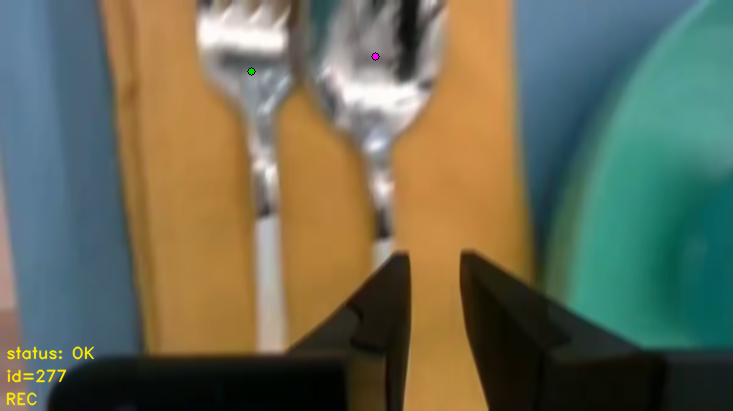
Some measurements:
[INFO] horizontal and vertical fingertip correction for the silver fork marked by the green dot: Left: 4.7 centimeters, up: 5.1 centimeters
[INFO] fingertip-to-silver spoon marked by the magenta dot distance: 6.0 centimeters
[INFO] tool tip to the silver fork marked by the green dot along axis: 1.0 centimeters
